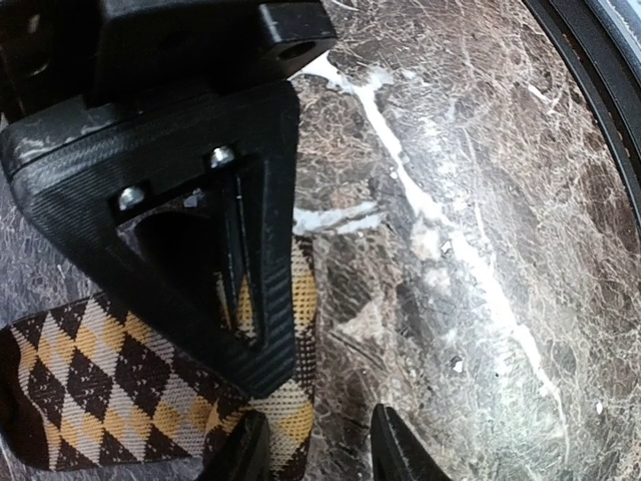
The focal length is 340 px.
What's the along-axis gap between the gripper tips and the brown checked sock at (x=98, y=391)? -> About 0.018 m.
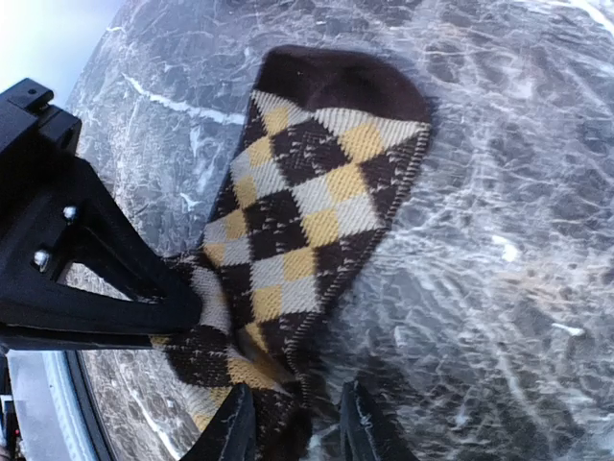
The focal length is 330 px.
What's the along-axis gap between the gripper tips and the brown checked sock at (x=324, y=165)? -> About 0.047 m.
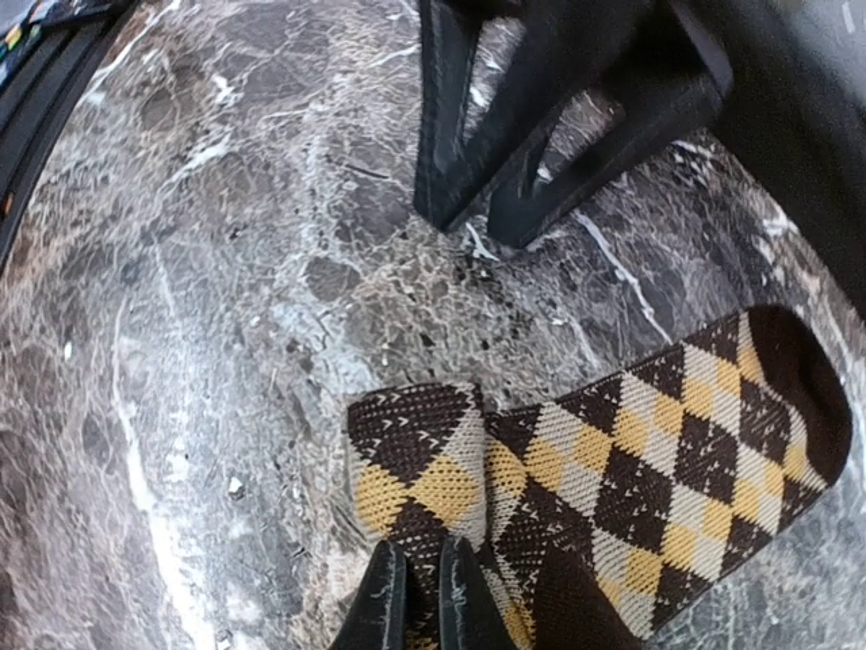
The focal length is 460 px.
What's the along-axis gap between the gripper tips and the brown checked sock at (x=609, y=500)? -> About 0.020 m.
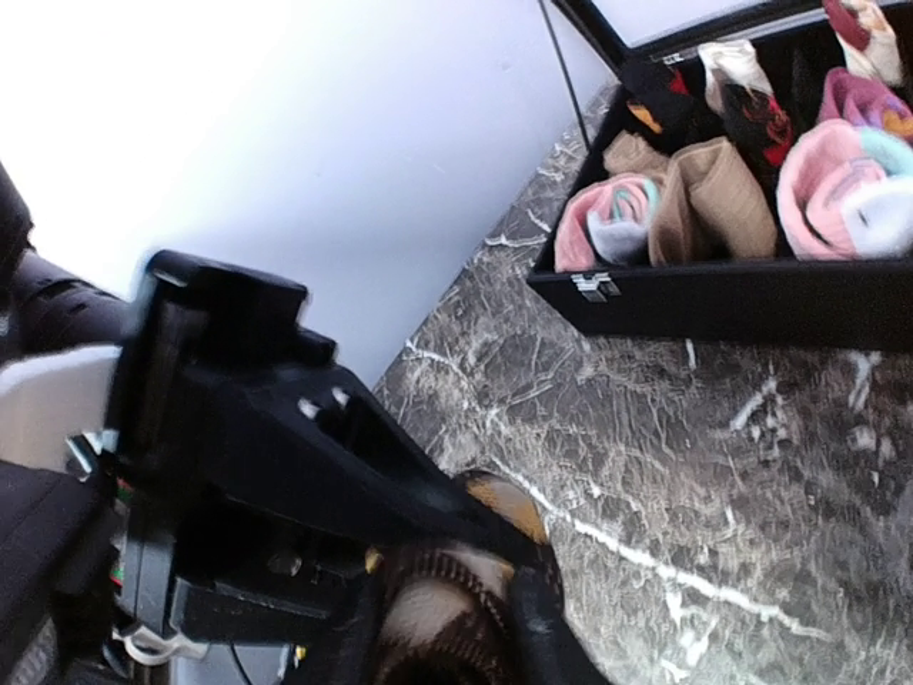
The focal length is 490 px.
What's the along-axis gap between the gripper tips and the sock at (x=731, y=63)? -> About 0.283 m.
